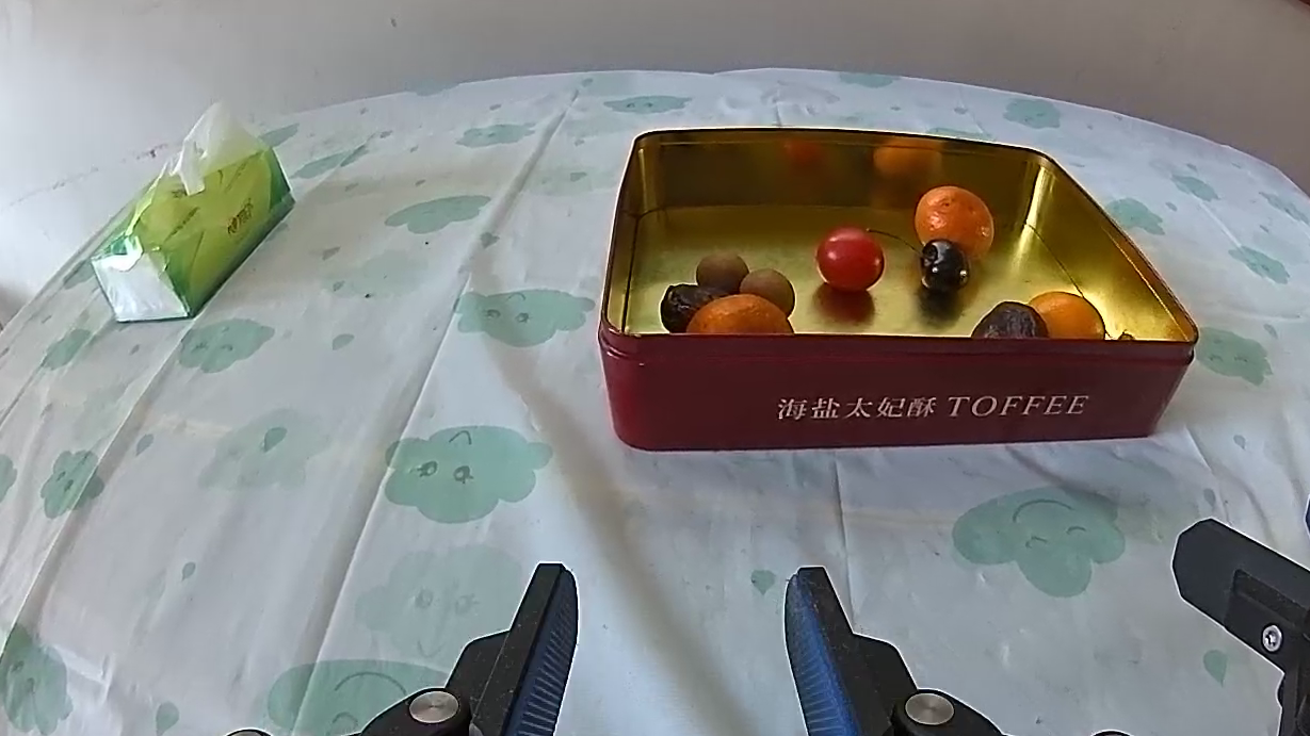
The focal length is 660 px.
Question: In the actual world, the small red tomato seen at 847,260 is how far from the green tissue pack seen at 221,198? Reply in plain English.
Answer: ~15.0 inches

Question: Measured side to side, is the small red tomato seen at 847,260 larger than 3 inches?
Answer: No

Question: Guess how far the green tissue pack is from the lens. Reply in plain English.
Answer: I'd estimate 13.1 inches.

